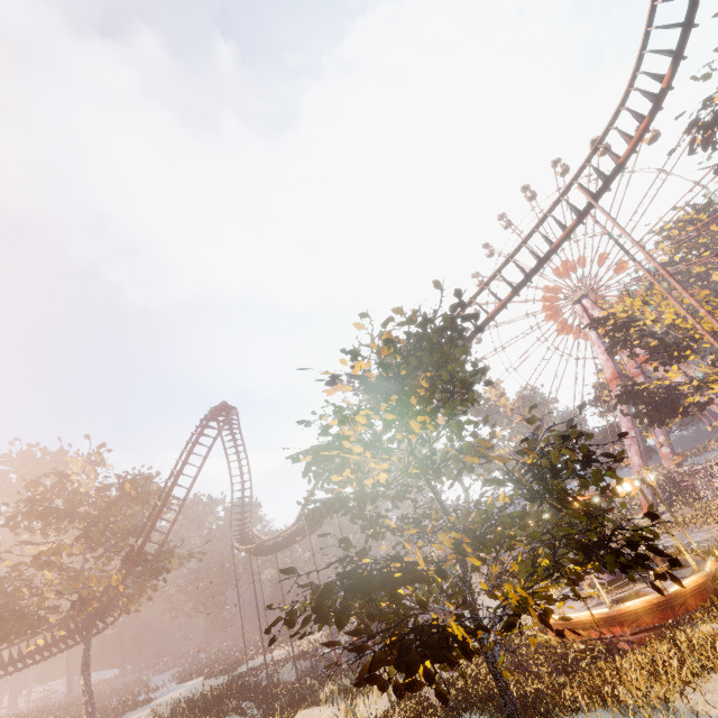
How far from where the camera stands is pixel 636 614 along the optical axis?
13133 millimetres

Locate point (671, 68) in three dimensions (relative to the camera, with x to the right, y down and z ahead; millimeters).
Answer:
(13347, -12389, 15336)

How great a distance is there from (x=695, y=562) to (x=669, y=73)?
20199 mm

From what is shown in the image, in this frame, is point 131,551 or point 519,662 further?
point 131,551

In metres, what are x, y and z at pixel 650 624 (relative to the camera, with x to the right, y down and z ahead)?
(10.56, 9.63, 13.02)

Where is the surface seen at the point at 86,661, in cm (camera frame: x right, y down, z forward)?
(-2089, 2321, 2756)

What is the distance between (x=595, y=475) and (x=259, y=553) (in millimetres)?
30728

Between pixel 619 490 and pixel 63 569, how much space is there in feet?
114

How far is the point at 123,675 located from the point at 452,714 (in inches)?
3946

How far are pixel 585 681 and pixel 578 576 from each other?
8.73 m

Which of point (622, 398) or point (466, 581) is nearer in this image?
point (466, 581)

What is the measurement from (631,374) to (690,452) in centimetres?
4113

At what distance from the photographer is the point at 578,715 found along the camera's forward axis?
323 inches

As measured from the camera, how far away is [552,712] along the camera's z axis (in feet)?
28.7

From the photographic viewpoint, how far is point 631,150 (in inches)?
641

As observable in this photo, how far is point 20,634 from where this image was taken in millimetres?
24422

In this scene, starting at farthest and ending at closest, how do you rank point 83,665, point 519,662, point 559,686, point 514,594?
point 83,665 → point 519,662 → point 559,686 → point 514,594

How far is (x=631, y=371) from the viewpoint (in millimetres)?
48750

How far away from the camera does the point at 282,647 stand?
41.2m

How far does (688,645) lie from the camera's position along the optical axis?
8.45m

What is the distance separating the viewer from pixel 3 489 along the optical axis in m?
62.0

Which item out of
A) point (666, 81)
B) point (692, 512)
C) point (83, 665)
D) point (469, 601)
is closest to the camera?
point (469, 601)

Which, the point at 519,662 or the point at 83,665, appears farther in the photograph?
the point at 83,665
